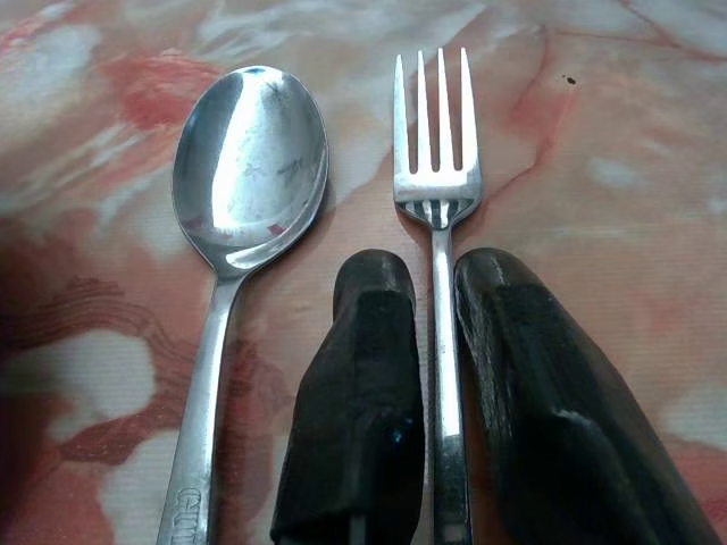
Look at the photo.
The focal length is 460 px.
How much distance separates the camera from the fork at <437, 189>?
about 12.1 centimeters

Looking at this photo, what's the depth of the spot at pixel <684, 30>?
about 16.0 centimeters

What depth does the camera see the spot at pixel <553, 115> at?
about 14.1 centimeters

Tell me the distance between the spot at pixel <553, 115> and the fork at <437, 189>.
about 5.2 centimeters

